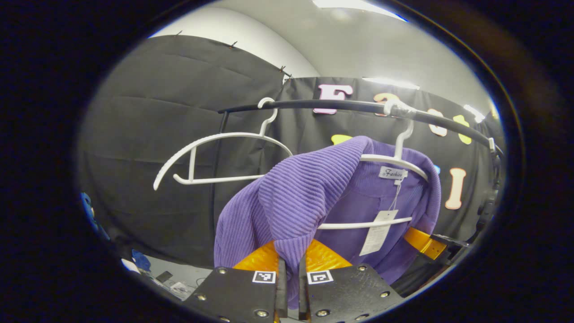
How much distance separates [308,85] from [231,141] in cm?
87.2

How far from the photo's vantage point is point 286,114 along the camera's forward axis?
1.093 m

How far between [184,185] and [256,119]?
2.517ft

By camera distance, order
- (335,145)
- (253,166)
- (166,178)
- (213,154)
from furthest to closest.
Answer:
(253,166) → (213,154) → (166,178) → (335,145)

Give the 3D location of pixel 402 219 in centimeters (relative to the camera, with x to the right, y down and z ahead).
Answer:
(18.3, 10.1, 15.6)

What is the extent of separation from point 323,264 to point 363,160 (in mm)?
123

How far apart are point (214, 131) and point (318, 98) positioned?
0.851 metres

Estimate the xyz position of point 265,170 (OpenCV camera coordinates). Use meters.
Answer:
(-0.161, 0.059, 1.049)

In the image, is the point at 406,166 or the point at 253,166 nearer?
the point at 406,166

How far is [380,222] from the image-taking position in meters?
0.151

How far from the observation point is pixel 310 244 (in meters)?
0.109

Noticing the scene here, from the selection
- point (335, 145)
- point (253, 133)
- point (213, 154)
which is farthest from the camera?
point (213, 154)

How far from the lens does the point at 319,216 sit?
0.101 m

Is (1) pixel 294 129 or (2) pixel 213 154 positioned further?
(1) pixel 294 129

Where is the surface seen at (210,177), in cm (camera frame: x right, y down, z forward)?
(-50.2, 10.2, 84.2)

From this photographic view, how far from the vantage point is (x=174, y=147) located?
0.639 m

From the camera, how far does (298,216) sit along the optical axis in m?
0.100

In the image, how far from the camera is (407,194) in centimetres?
15.4

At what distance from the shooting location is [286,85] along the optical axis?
3.969ft

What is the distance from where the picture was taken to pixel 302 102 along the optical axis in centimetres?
23.7

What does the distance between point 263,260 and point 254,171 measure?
1014mm

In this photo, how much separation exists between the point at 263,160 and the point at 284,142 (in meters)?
0.217

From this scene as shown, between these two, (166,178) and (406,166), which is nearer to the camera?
(406,166)
